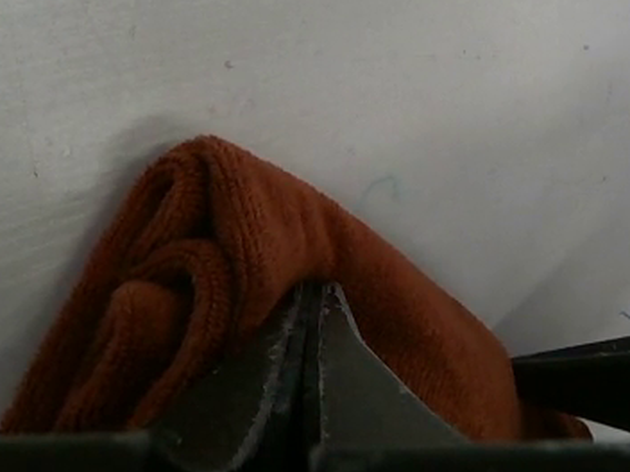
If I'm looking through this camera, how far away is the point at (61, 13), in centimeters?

12.5 centimeters

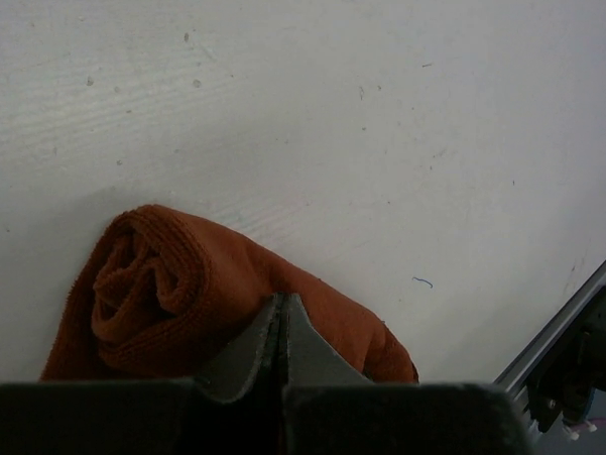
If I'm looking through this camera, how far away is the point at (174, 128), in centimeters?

16.7 centimeters

